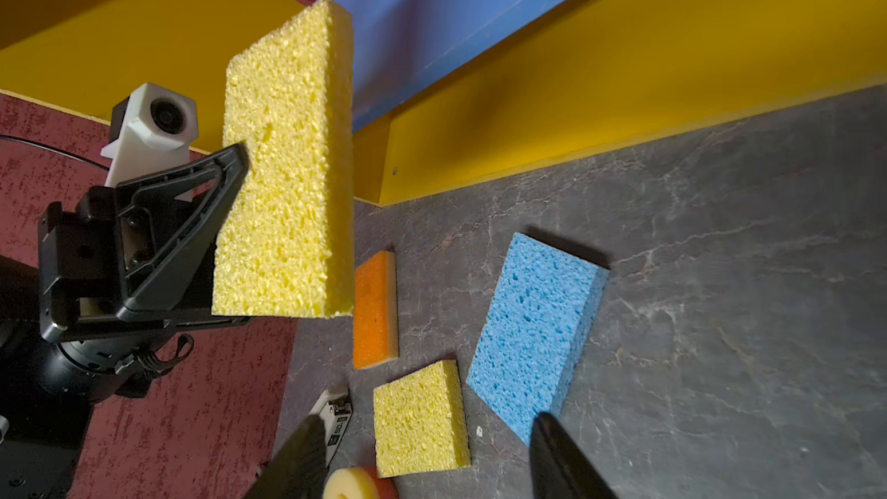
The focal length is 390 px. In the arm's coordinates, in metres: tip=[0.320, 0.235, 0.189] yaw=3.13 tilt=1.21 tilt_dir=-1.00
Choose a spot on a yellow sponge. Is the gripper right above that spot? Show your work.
Yellow sponge: at (285, 270)
Where the gripper would land: (723, 427)
Offset right in the picture ≈ -0.064 m
Offset up in the picture ≈ 0.052 m
Picture right, in the arm's axes = (cos(yaw), sin(yaw)) = (cos(3.13), sin(3.13)) = (-1.000, 0.012)
Picture up, in the arm's axes = (-sin(yaw), cos(yaw)) = (-0.012, -1.000)
Move = offset right · picture right + offset up · picture up = -0.064 · (-1.000, 0.012) + 0.052 · (-0.012, -1.000) = (0.063, -0.053) m
New position = tip + move = (0.320, 0.235) + (0.063, -0.053) = (0.383, 0.182) m
Distance to move = √(0.063² + (-0.053)²) = 0.082 m
Lined up (within 0.02 m)? 0.082 ≥ 0.02, so no
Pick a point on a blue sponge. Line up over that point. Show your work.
Blue sponge: at (545, 303)
Where the gripper would land: (723, 427)
Offset right in the picture ≈ -0.081 m
Offset up in the picture ≈ 0.069 m
Picture right, in the arm's axes = (cos(yaw), sin(yaw)) = (cos(3.13), sin(3.13)) = (-1.000, 0.012)
Picture up, in the arm's axes = (-sin(yaw), cos(yaw)) = (-0.012, -1.000)
Move = offset right · picture right + offset up · picture up = -0.081 · (-1.000, 0.012) + 0.069 · (-0.012, -1.000) = (0.080, -0.070) m
New position = tip + move = (0.320, 0.235) + (0.080, -0.070) = (0.400, 0.165) m
Distance to move = √(0.080² + (-0.070)²) = 0.106 m
Lined up to begin with (within 0.02 m)? 0.106 ≥ 0.02, so no
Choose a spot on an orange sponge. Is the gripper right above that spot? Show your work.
Orange sponge: at (377, 289)
Where the gripper would land: (723, 427)
Offset right in the picture ≈ -0.296 m
Offset up in the picture ≈ 0.124 m
Picture right, in the arm's axes = (cos(yaw), sin(yaw)) = (cos(3.13), sin(3.13)) = (-1.000, 0.012)
Picture up, in the arm's axes = (-sin(yaw), cos(yaw)) = (-0.012, -1.000)
Move = offset right · picture right + offset up · picture up = -0.296 · (-1.000, 0.012) + 0.124 · (-0.012, -1.000) = (0.295, -0.128) m
New position = tip + move = (0.320, 0.235) + (0.295, -0.128) = (0.615, 0.107) m
Distance to move = √(0.295² + (-0.128)²) = 0.322 m
Lined up (within 0.02 m)? 0.322 ≥ 0.02, so no
